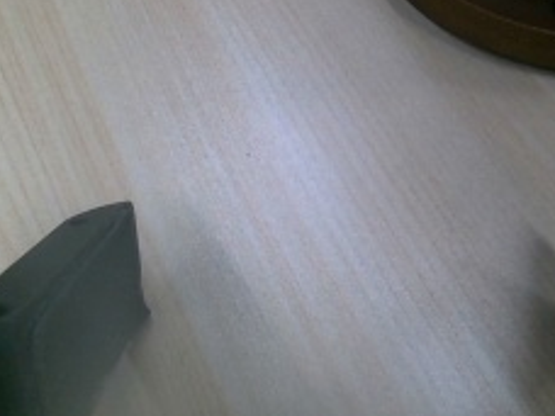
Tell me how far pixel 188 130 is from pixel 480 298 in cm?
7.1

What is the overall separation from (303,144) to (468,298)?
4.7 cm

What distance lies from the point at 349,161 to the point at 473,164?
1.07 inches

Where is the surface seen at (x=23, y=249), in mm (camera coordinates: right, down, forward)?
(-51, 8, 110)

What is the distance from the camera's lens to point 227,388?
0.10 metres

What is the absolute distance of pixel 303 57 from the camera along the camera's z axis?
4.96 inches

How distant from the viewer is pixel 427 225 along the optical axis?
108 mm

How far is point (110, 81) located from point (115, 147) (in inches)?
0.71

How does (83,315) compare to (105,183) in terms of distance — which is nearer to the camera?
(83,315)

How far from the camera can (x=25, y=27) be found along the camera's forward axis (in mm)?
133

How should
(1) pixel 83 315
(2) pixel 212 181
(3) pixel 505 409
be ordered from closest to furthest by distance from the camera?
(1) pixel 83 315
(3) pixel 505 409
(2) pixel 212 181

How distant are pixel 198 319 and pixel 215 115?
4.6 cm

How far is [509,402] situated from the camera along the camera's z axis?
9.4 cm

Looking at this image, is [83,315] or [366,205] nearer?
[83,315]

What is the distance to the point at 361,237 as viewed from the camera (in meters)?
0.11

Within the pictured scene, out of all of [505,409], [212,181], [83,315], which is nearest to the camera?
[83,315]

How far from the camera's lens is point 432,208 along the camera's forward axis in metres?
0.11

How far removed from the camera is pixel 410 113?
119mm

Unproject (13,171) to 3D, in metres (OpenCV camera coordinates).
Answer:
(-0.057, -0.008, 0.117)

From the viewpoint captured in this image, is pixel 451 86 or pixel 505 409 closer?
pixel 505 409

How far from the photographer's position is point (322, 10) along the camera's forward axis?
13.1 cm

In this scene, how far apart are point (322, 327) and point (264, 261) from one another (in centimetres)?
1.7

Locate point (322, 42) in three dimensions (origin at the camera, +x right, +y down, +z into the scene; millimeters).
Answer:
(11, -40, 127)
